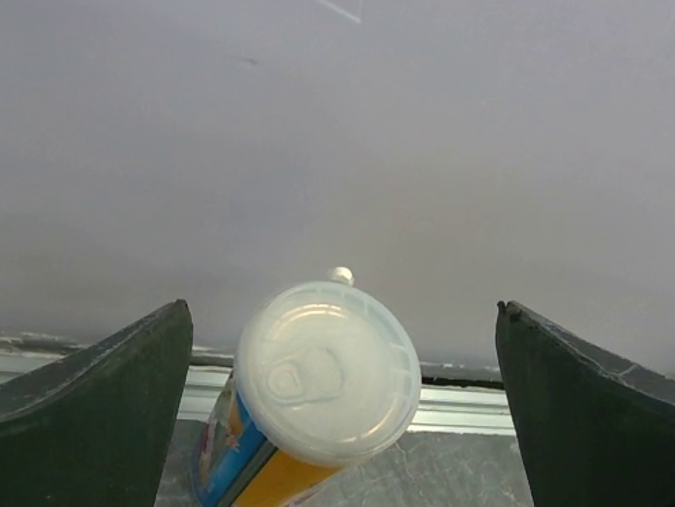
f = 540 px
### Give me the direct distance from the white lid at pixel (322, 370) to the metal rail at pixel (485, 407).
0.290 m

### What's the camera depth reading for the metal rail at pixel (485, 407)?
0.428 m

### Estimate the distance between the camera and the white lid at pixel (322, 370).
0.181 m

### Of the spot at (108, 384) and the spot at (293, 315), which is a longer way from the camera?
The spot at (293, 315)

